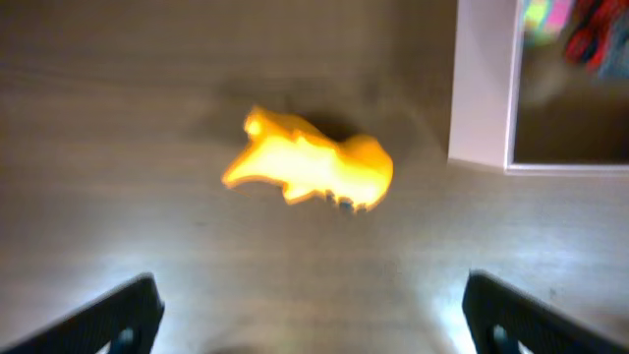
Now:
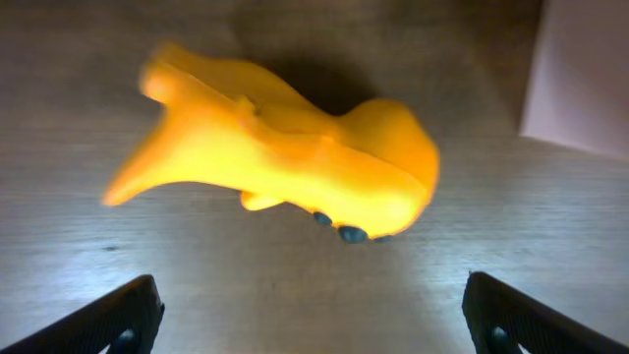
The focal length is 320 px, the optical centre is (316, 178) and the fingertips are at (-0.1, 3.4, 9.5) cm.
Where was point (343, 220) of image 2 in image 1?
[341, 196]
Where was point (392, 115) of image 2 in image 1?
[368, 142]
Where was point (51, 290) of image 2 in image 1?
[160, 250]
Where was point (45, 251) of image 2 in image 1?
[159, 224]
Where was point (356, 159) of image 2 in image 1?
[349, 162]
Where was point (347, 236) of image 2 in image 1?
[343, 204]
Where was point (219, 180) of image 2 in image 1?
[277, 175]
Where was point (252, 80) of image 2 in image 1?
[298, 124]
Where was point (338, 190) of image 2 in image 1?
[340, 178]
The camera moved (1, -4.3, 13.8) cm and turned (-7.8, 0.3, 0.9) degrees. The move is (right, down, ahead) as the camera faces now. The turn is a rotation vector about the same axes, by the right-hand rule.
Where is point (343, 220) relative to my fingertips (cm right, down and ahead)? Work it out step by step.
Same point in image 1: (341, 196)
Lens distortion: small
Without the rotation = (341, 196) rotated by (7.8, -0.3, -0.9) degrees = (339, 152)
Parallax in y = 152 - 220 = -68 px
Pixels from centre = 152 - 178 = -26 px
Depth = (focal length · move down - pixels from centre · move ahead) / parallax = (320 · (-4.3) - (-26) · 13.8) / (-68) = (-1376 - (-358.8)) / (-68) = -1017.2 / (-68) = 15.0 cm
Right of the camera = (x - centre x) · depth / focal length = (343 - 316) · 15.0 / 320 = 1.3 cm
Down from the camera = (y - centre y) · depth / focal length = (220 - 178) · 15.0 / 320 = 2.0 cm
Offset = (right, down, depth) - fingertips = (1.3, 2.0, 15.0) - (-0.1, 3.4, 9.5) = (1.4, -1.4, 5.5) cm
Would closing now pinch that exact spot? no
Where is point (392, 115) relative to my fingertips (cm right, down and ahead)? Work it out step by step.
Same point in image 1: (368, 142)
Lens distortion: small
Without the rotation = (368, 142) rotated by (7.8, -0.3, -0.9) degrees = (367, 96)
Parallax in x = 367 - 392 = -25 px
Pixels from centre = 367 - 316 = 51 px
Depth = (focal length · move right - pixels from centre · move ahead) / parallax = (320 · 1 - 51 · 13.8) / (-25) = (320 - 703.8) / (-25) = -383.8 / (-25) = 15.4 cm
Right of the camera = (x - centre x) · depth / focal length = (392 - 316) · 15.4 / 320 = 3.7 cm
Down from the camera = (y - centre y) · depth / focal length = (115 - 178) · 15.4 / 320 = -3.0 cm
Offset = (right, down, depth) - fingertips = (3.7, -3.0, 15.4) - (-0.1, 3.4, 9.5) = (3.8, -6.4, 5.9) cm
Would closing now pinch that exact spot? no
